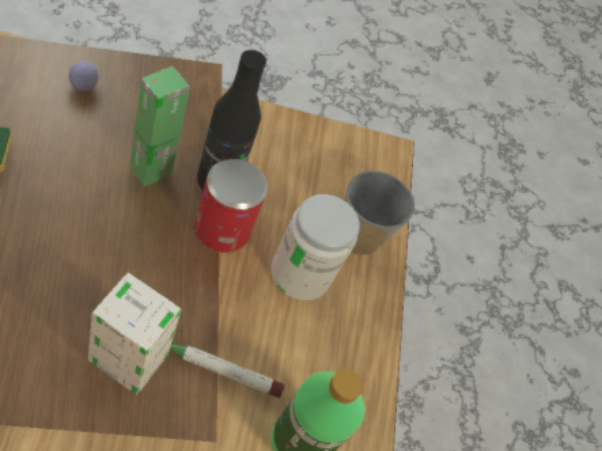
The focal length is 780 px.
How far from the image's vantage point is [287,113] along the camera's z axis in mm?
1163

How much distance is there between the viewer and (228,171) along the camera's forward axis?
935mm

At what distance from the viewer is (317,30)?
2208 millimetres

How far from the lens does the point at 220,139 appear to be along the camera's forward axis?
0.95 metres

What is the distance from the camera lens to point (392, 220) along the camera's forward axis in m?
1.05

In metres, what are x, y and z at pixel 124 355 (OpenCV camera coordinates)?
(-0.185, 0.137, 0.807)

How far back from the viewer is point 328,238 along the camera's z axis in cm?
89.3

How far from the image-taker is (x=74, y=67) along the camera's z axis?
41.64 inches

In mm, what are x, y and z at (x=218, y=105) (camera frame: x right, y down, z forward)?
(-100, -146, 938)

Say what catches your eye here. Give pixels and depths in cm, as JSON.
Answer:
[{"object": "bottle", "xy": [234, 117], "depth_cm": 92.5}, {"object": "cup", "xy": [378, 207], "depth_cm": 106.5}, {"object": "marker", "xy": [228, 370], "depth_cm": 89.7}, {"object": "box", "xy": [158, 125], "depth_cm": 92.7}]

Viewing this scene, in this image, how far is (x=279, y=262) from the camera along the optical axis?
96.4cm

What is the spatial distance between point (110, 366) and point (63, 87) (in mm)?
444

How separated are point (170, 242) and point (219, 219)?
0.09 m
